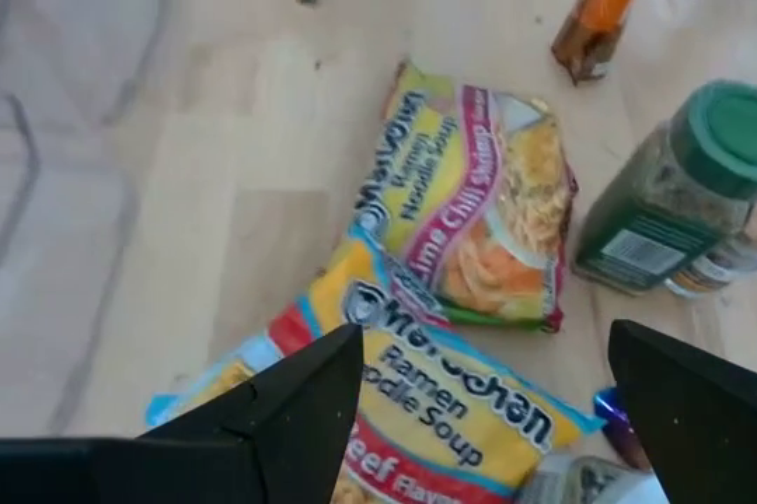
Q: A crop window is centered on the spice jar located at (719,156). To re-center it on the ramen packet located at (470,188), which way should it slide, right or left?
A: left
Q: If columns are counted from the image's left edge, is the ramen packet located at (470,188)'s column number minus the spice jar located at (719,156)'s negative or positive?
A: negative
